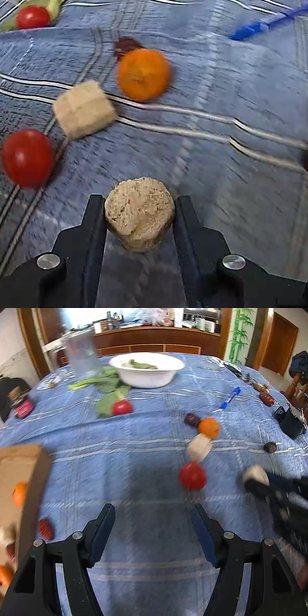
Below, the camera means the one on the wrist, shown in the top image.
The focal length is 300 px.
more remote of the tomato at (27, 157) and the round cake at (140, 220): The tomato
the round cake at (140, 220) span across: 27 mm
